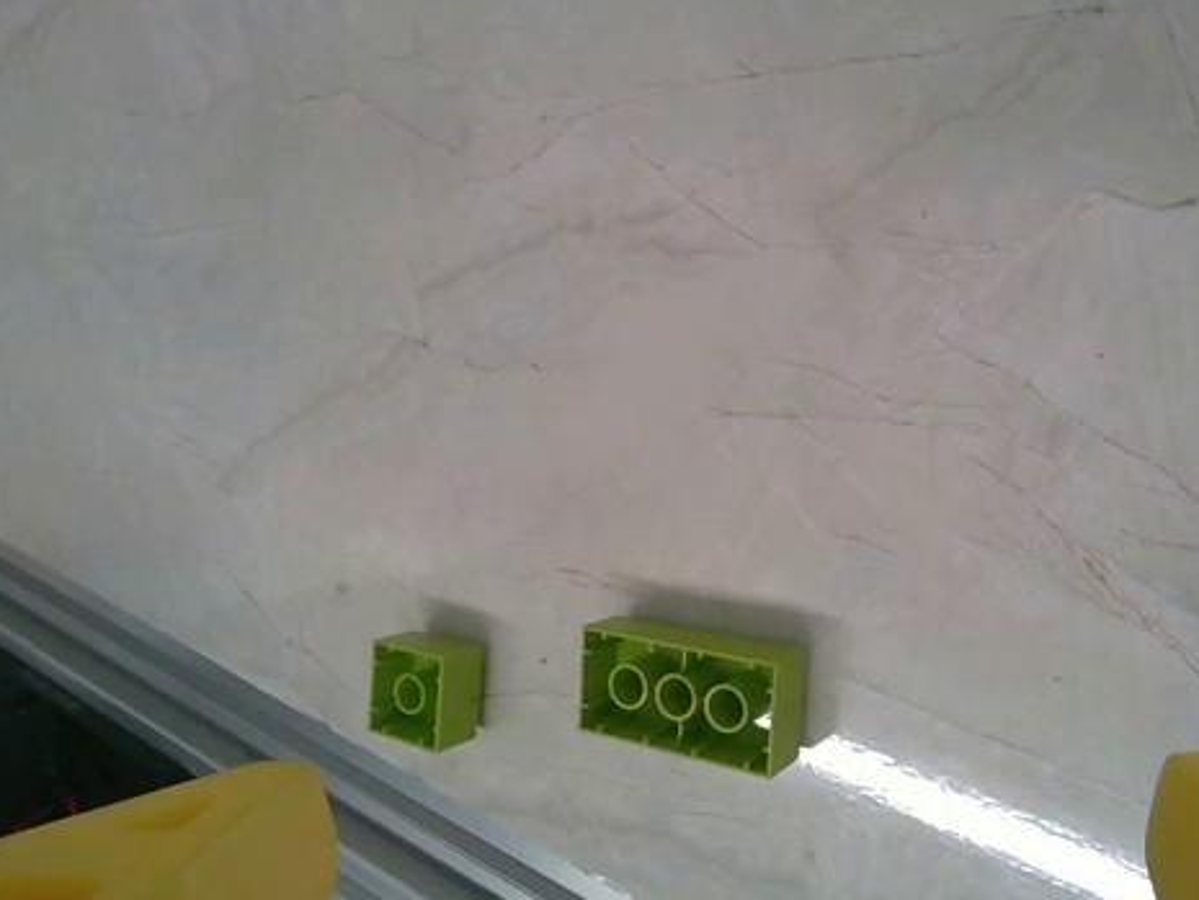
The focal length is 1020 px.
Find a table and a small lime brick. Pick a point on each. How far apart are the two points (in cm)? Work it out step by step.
Table: pixel (939, 194), depth ~ 27.0 cm
Small lime brick: pixel (426, 689), depth ~ 32.8 cm
Gap across the image ~ 21.3 cm
Depth gap = 32.8 - 27.0 = 5.8 cm
Distance = sqrt(gap across the image**2 + depth gap**2) = sqrt(21.3**2 + 5.8**2) = 22.1 cm
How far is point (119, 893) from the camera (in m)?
0.07
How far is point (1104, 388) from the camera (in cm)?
25.0
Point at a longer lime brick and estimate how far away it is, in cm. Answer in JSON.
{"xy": [692, 697], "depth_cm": 29.3}
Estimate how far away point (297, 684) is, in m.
0.39
